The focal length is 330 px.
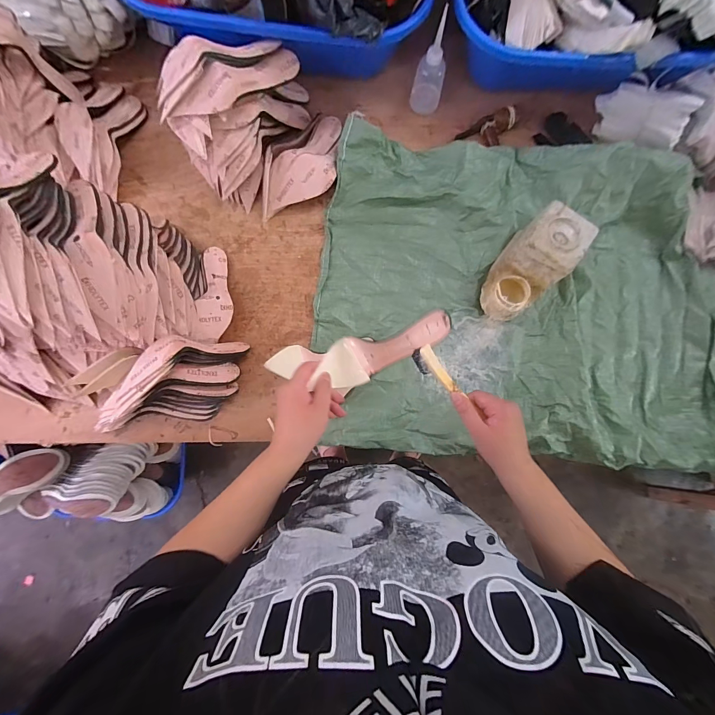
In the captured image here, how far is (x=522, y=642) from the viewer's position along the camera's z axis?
20.2 cm

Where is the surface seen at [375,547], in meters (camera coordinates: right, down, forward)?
(0.015, 0.154, 0.267)

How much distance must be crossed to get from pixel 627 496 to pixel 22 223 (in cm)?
185.2

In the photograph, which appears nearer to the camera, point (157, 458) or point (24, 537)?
point (157, 458)

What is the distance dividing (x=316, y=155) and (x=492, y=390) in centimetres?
58.8

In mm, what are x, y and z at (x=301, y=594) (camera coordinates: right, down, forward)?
(-38, 162, 224)

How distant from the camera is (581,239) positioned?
58.0cm

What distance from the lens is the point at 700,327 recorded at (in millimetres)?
657

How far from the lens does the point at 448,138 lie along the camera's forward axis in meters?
0.729

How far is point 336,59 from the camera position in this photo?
0.701m

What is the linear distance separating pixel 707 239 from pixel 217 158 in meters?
0.979

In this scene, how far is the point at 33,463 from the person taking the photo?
0.907 metres

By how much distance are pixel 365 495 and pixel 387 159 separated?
2.171 ft

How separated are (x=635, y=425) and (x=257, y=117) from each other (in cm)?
93.9

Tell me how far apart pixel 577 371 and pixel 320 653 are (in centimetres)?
64.8

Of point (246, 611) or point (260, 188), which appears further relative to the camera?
point (260, 188)

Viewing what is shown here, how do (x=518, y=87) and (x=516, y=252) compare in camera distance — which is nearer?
(x=516, y=252)

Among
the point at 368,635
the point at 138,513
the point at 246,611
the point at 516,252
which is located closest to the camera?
the point at 368,635

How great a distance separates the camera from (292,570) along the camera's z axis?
0.838 ft

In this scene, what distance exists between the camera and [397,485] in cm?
40.0

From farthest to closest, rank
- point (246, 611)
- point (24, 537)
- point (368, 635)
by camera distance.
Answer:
point (24, 537) → point (246, 611) → point (368, 635)

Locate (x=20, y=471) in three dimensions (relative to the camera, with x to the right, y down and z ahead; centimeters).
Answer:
(-91.2, 30.8, 88.8)

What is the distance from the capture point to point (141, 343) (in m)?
0.568
